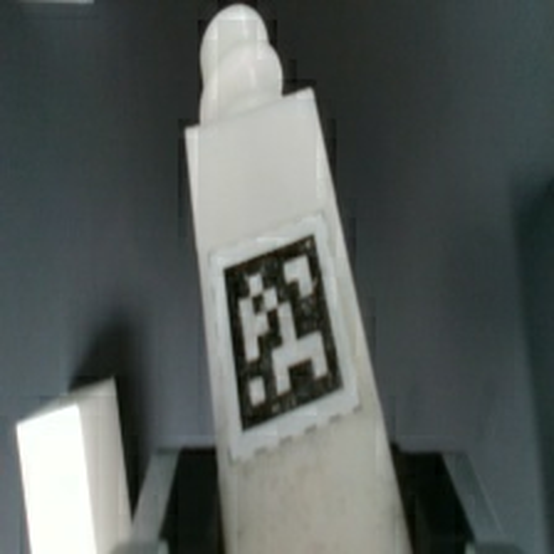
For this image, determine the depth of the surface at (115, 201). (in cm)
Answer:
15.7 centimetres.
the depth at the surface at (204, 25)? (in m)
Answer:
Roughly 0.159 metres.
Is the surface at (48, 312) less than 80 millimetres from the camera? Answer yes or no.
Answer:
No.
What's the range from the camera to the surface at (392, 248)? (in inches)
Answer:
Maybe 6.3 inches.
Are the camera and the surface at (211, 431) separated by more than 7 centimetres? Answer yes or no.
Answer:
Yes.
